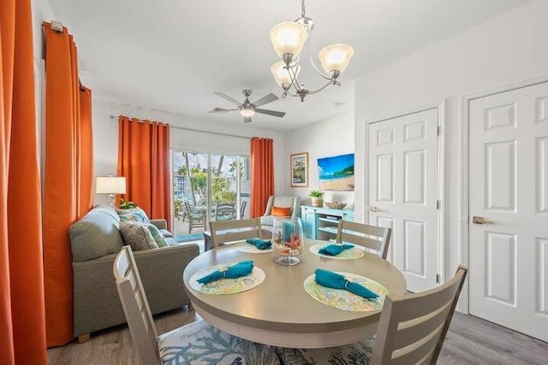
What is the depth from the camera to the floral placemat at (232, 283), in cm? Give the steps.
Opposite edges: (189, 280), (264, 279)
True span across the view ≈ 32.2 cm
Span in the image = √((264 - 189)² + (280 - 279)²) = 75 px
Focal length ≈ 240 px
Depth = focal length · true span / span in the image = 240 · 32.2 / 75 = 103.0 cm
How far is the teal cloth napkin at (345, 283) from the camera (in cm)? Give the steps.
Opposite edges: (314, 277), (378, 295)
True span across the view ≈ 27.6 cm
Span in the image = √((378 - 314)² + (295 - 277)²) = 66 px
Depth = focal length · true span / span in the image = 240 · 27.6 / 66 = 100.4 cm
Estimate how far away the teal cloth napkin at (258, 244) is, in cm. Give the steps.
Opposite edges: (245, 241), (271, 245)
True span across the view ≈ 17.6 cm
Span in the image = √((271 - 245)² + (245 - 241)²) = 26 px
Depth = focal length · true span / span in the image = 240 · 17.6 / 26 = 162.5 cm
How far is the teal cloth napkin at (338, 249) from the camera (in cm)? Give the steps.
Opposite edges: (321, 247), (353, 247)
True span across the view ≈ 20.0 cm
Span in the image = 353 - 321 = 32 px
Depth = focal length · true span / span in the image = 240 · 20.0 / 32 = 150.0 cm
